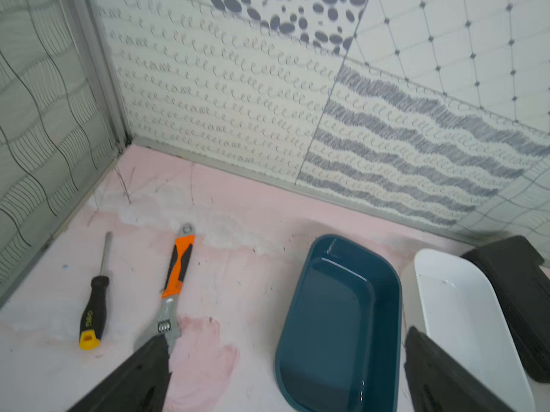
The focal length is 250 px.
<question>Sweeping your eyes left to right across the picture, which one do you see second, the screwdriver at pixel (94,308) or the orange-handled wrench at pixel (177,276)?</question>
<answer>the orange-handled wrench</answer>
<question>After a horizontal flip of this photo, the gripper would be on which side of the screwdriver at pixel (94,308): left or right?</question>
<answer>left</answer>
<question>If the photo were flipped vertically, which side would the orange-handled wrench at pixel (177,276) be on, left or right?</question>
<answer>left</answer>
